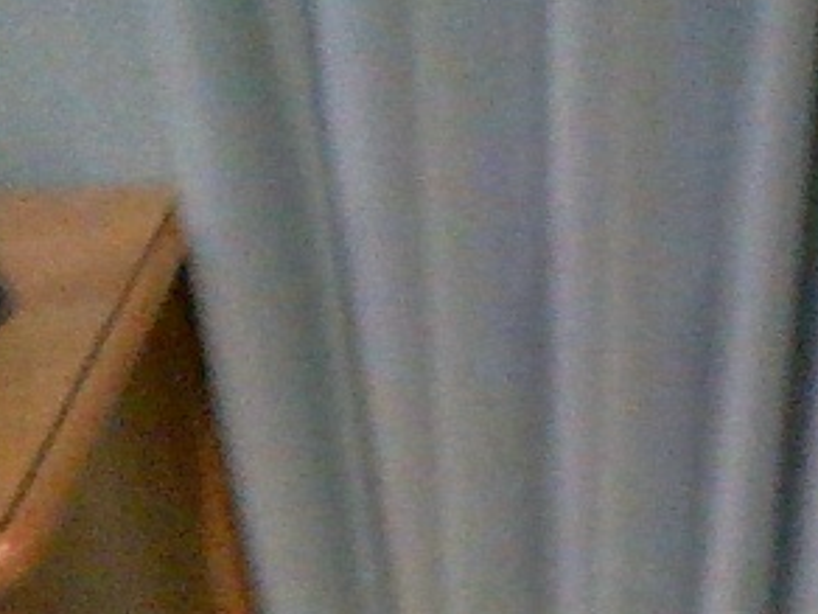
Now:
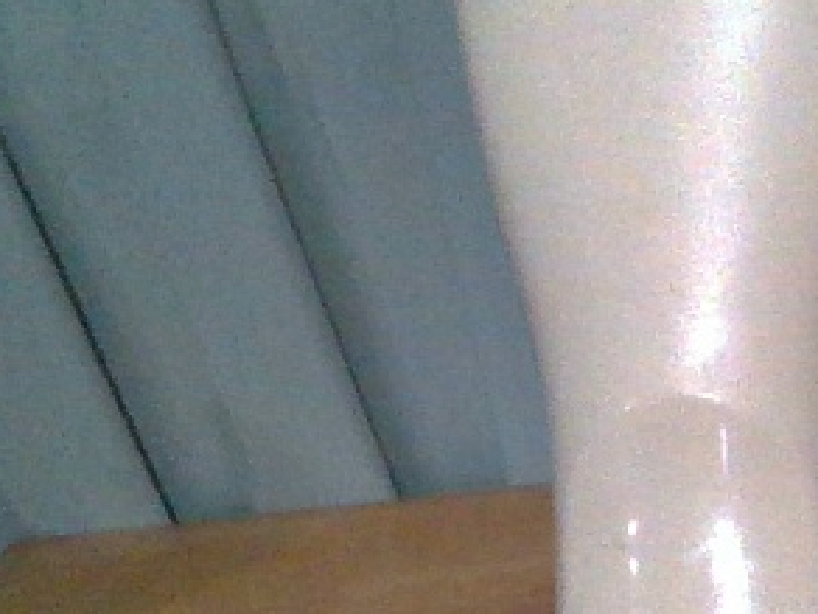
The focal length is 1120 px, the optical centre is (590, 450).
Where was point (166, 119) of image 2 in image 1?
out of view
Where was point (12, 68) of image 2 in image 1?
out of view
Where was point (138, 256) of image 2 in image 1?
out of view
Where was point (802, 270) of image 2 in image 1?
out of view
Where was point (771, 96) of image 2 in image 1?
out of view
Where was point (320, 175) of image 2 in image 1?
out of view
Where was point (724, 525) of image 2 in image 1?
out of view
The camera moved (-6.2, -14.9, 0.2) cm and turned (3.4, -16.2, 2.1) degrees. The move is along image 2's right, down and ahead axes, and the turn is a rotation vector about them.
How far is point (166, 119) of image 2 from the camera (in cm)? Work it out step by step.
Match in image 1: out of view, so can't triangulate
Depth ≈ 66.1 cm
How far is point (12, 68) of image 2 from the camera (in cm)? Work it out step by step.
Match in image 1: out of view, so can't triangulate
Depth ≈ 65.7 cm
